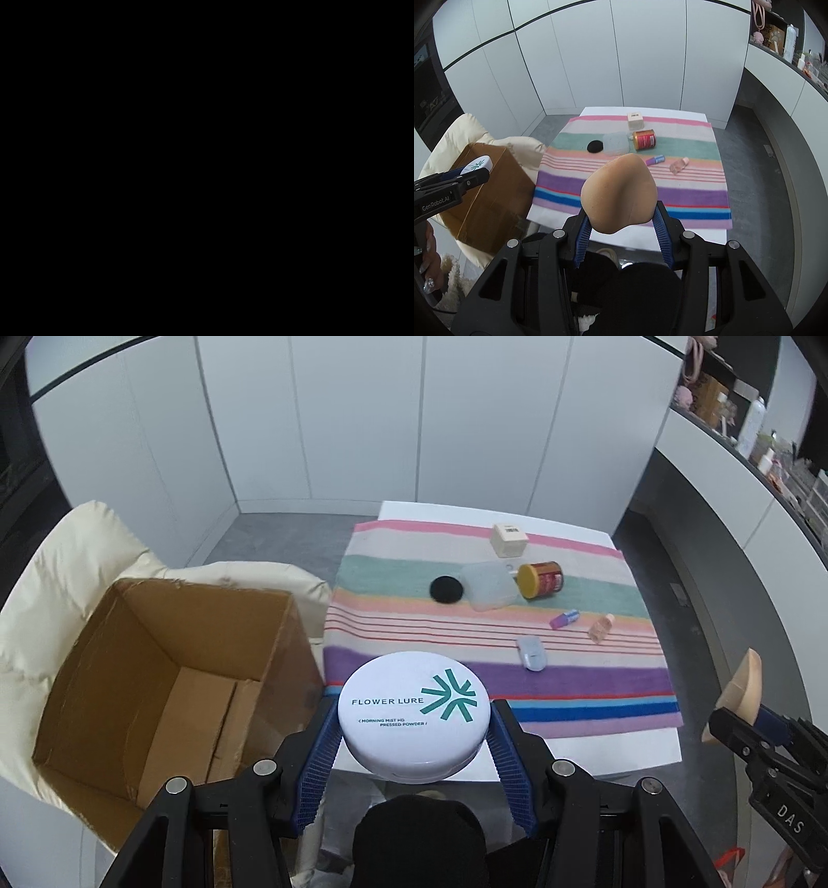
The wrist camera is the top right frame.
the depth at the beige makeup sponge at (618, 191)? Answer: Approx. 10 cm
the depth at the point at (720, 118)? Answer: Approx. 112 cm
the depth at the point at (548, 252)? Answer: Approx. 6 cm
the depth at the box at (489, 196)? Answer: Approx. 29 cm
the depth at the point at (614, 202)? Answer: Approx. 10 cm
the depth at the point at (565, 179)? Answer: Approx. 46 cm
